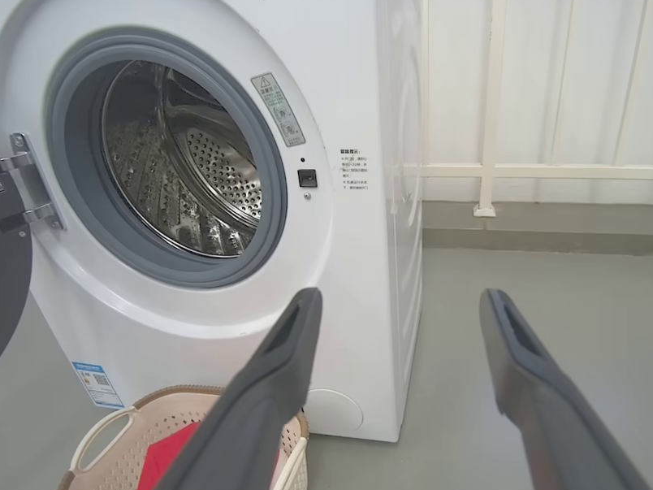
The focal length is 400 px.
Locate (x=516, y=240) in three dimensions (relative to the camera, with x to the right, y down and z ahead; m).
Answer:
(0.518, -0.012, 1.026)

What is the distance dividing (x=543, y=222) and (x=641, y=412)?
1.912ft

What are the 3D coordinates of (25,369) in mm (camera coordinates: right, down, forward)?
(-618, 257, 904)

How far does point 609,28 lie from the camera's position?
33.80 inches

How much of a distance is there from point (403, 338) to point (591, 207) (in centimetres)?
88.1

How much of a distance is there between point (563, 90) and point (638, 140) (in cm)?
25.8

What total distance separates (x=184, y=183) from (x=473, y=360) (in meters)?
0.640

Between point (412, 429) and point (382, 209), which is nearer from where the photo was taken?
point (382, 209)

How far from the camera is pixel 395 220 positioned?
46.4 centimetres

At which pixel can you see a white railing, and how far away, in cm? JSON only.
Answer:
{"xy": [599, 175], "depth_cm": 97.8}

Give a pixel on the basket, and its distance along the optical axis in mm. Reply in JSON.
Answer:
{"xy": [104, 462], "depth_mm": 549}

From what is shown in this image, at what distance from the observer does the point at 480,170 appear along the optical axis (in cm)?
104.6

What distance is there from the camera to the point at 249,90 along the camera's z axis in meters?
0.422

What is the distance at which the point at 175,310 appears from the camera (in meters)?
0.601

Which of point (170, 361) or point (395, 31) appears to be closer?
point (395, 31)

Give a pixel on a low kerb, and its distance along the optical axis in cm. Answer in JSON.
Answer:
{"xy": [641, 231], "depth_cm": 92.4}

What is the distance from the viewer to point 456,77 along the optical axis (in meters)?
1.007

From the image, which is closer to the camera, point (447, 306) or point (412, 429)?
point (412, 429)

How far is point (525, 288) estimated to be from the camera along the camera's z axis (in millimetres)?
895

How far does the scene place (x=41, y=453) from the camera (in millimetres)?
706
